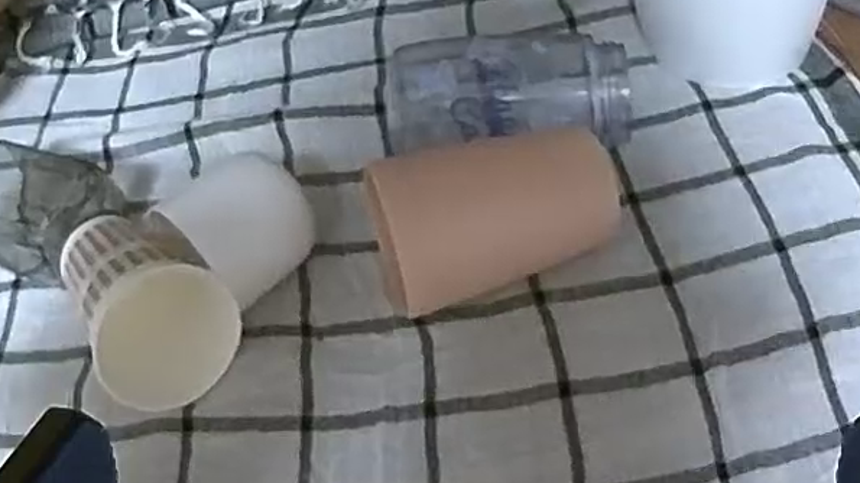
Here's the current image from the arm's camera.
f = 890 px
To slide the plain white cup at [249, 226] away from the tan paper cup at [474, 219], which way do I push it, right or left, from the camera's view?
[1] right
[2] left
Answer: 2
Which direction, left or right, is a sideways-moving arm going if it passes over the plain white cup at [249, 226] before the tan paper cup at [474, 219]?
[1] right
[2] left
Answer: 1
